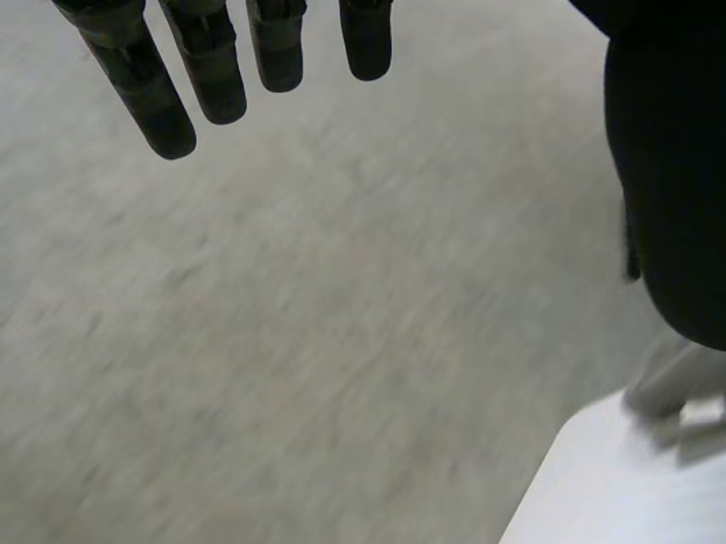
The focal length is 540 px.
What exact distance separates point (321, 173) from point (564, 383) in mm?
568

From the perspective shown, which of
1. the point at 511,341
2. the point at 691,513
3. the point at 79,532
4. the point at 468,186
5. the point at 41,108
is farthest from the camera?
the point at 468,186

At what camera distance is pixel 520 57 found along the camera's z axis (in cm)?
149.7

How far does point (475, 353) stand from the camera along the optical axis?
2.903 feet

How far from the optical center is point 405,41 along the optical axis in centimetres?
129.0

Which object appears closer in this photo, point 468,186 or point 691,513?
point 691,513

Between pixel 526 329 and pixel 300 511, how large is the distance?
1.712 feet

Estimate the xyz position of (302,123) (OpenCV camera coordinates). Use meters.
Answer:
(-0.112, -0.276, 0.999)

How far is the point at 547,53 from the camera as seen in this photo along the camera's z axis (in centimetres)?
158.8

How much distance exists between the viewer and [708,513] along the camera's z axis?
1.481 ft

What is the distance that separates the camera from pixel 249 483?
64.0 centimetres

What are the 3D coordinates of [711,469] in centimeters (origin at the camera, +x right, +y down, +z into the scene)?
(33.2, 18.9, 49.3)

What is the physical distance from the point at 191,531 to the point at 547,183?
40.13 inches

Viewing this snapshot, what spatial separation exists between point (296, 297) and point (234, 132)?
0.32m

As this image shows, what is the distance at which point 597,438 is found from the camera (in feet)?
2.42

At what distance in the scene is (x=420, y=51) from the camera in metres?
1.29

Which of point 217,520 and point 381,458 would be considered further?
point 381,458

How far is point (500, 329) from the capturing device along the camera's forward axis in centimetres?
93.6

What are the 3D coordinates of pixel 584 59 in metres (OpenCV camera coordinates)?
(0.710, -0.682, 1.684)

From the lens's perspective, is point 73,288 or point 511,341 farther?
point 511,341

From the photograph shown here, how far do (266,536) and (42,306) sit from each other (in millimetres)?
381

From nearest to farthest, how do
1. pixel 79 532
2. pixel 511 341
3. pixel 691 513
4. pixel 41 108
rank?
pixel 691 513 < pixel 79 532 < pixel 41 108 < pixel 511 341

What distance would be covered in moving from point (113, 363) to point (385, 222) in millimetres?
496
